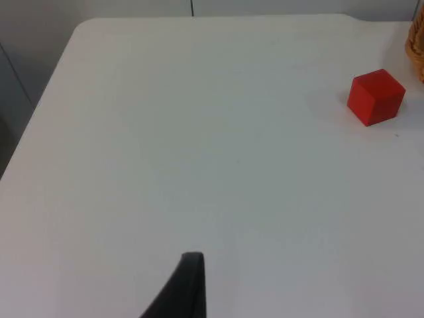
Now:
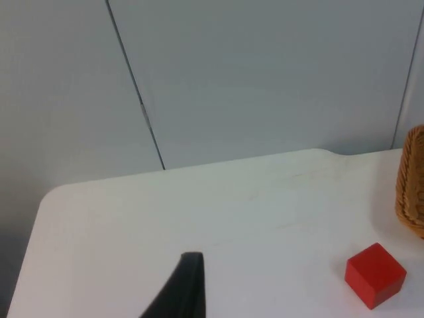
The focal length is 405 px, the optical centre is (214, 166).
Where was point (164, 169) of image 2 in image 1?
[193, 15]
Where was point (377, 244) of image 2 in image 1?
[383, 69]
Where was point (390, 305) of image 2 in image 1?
[385, 125]
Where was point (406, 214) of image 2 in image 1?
[414, 48]
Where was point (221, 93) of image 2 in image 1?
out of view
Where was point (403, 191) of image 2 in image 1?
[415, 33]
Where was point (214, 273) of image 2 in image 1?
[229, 92]
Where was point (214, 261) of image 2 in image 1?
[231, 84]
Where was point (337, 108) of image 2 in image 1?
out of view
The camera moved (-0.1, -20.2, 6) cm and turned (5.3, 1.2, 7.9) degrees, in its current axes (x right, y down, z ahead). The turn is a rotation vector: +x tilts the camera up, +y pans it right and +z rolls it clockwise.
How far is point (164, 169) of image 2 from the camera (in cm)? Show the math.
Match in image 1: (193, 15)
Lens distortion: small
With the camera's turn undone = (193, 15) rotated by (-5.3, -1.2, -7.9) degrees = (168, 61)
Disparity in y = 61 - 169 = -108 px
Pixels from centre = 61 - 166 = -105 px
Depth = (focal length * move down - pixels from centre * move ahead) / disparity = (405 * (-20.2) - (-105) * 6) / (-108) = (-8181 - (-630)) / (-108) = -7551 / (-108) = 69.9 cm
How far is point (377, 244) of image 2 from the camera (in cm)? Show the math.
Match in image 1: (383, 69)
Lens distortion: small
With the camera's turn undone = (383, 69) rotated by (-5.3, -1.2, -7.9) degrees = (358, 87)
Disparity in y = 87 - 244 = -157 px
Pixels from centre = 87 - 166 = -79 px
Depth = (focal length * move down - pixels from centre * move ahead) / disparity = (405 * (-20.2) - (-79) * 6) / (-157) = (-8181 - (-474)) / (-157) = -7707 / (-157) = 49.1 cm
